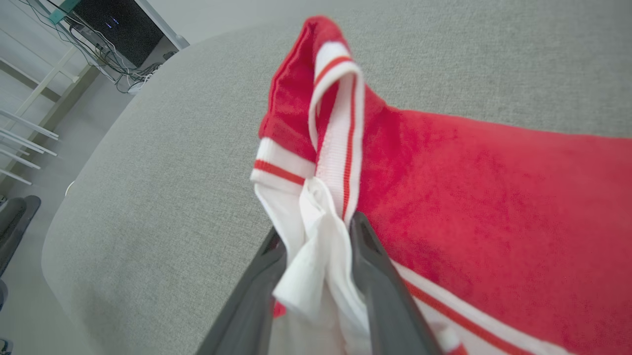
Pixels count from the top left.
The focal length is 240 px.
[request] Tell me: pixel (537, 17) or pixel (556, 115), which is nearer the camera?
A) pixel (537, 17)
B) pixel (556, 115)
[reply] B
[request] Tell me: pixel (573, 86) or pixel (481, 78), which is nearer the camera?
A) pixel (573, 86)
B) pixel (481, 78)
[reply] A
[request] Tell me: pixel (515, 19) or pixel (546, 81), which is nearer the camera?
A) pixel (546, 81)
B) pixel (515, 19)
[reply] A
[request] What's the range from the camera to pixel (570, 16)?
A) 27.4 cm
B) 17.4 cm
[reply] B
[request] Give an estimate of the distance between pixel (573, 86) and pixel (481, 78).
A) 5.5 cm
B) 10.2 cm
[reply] A
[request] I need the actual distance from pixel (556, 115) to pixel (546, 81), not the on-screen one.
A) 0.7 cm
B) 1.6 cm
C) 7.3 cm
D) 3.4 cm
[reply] D
